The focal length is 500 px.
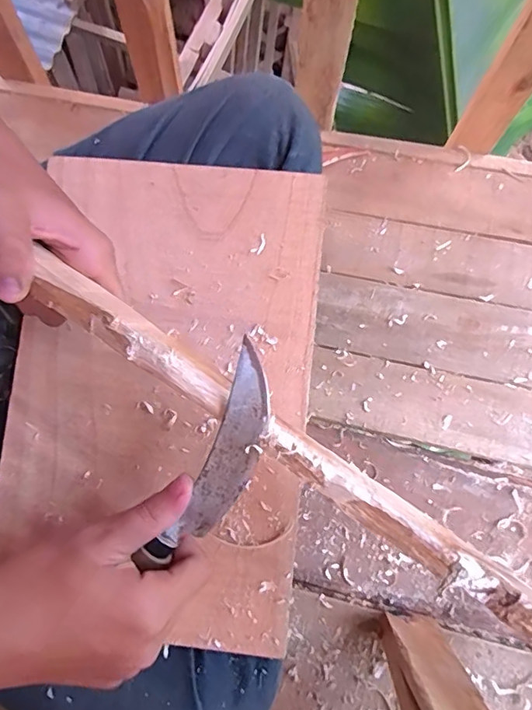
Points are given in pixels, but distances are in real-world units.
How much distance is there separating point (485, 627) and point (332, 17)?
637mm

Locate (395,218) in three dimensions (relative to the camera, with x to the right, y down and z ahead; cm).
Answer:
(15.9, -16.8, 64.1)

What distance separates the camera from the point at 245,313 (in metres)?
0.354

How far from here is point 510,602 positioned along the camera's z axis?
0.790 feet

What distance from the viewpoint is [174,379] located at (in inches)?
9.76

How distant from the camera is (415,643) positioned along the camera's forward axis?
44.8cm

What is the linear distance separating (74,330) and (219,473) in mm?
165

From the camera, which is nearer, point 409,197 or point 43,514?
point 43,514

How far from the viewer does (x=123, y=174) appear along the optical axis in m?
0.369

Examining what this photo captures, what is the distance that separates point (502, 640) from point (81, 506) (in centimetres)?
45.1

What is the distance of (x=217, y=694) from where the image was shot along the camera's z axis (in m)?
0.321

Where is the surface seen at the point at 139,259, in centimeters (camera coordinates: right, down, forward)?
(-9.1, -6.7, 35.8)

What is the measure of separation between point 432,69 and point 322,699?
2.939 ft

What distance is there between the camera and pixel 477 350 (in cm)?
59.3

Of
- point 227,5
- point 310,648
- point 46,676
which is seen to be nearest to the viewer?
point 46,676

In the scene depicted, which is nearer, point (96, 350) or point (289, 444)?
point (289, 444)

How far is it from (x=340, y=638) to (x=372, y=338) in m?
0.327

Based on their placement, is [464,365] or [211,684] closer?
[211,684]

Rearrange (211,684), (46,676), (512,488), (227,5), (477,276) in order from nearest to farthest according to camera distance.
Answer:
(46,676), (211,684), (512,488), (477,276), (227,5)

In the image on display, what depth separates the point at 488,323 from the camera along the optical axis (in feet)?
1.969

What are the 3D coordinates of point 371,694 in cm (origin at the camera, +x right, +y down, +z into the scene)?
(10.5, 33.9, 49.3)

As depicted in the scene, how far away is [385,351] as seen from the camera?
0.597 meters

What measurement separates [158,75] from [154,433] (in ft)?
1.621
